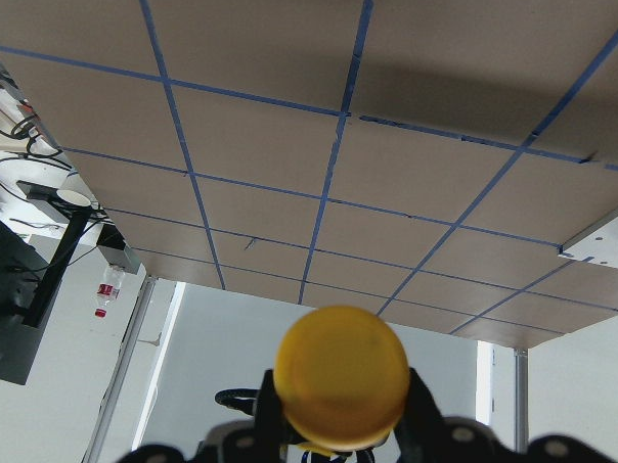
So is the spot at x=222, y=337 further from the camera than 500 centimetres, would you say?
No
Let me know the depth of the spot at x=564, y=202.
72.9 centimetres
Would you say the spot at x=409, y=228 or the spot at x=67, y=181 is farther from the camera?
The spot at x=67, y=181
Depth estimate for the spot at x=10, y=324, please.
118.4 centimetres
Estimate the camera's range to the spot at x=356, y=261.
108.9 centimetres
How far back from the lens is the spot at x=60, y=381?
222.1 centimetres
Roughly how far is the spot at x=409, y=228 from the spot at x=564, y=202 in the actual scene?
26.4 centimetres
